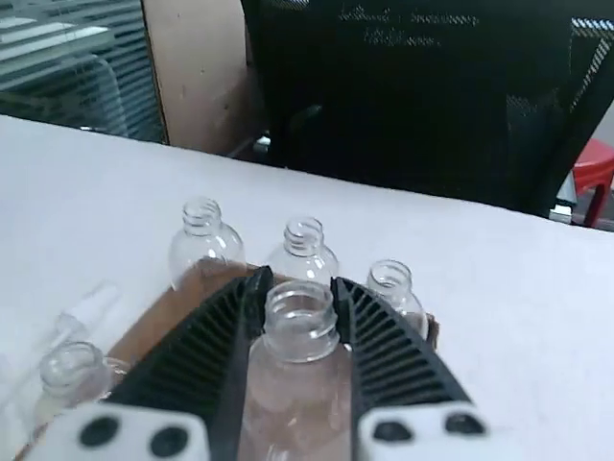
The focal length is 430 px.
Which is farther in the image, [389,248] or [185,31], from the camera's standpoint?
[185,31]

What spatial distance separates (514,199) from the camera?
557 mm

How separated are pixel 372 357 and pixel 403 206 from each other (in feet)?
1.287

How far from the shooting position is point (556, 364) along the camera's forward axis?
0.297m

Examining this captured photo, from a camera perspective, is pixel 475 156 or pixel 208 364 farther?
pixel 475 156

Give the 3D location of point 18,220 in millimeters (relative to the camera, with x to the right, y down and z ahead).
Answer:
(-303, -5, 470)

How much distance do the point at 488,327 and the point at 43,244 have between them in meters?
0.414

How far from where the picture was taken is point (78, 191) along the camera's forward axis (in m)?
0.520

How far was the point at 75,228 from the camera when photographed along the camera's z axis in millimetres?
457

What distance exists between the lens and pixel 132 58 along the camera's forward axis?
1027mm

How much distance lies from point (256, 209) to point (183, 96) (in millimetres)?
799

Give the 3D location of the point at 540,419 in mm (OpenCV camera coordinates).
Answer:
(144, 117, 263)

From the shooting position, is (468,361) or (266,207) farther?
(266,207)

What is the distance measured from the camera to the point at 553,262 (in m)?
0.390

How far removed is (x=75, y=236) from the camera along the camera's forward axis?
1.455ft

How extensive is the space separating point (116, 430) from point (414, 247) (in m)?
0.368

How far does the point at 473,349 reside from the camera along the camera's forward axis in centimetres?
31.0
